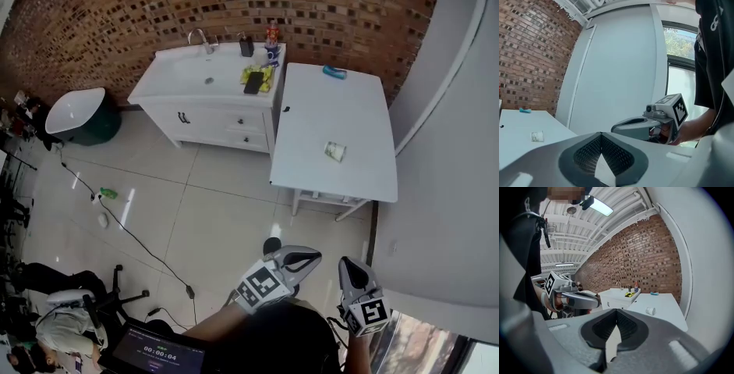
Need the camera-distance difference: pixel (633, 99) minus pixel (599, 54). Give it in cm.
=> -21.1 cm
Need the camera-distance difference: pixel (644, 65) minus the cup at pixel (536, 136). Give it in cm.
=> 45.2 cm
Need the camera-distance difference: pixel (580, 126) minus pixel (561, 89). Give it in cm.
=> -24.4 cm
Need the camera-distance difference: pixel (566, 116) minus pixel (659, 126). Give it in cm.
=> 74.2 cm
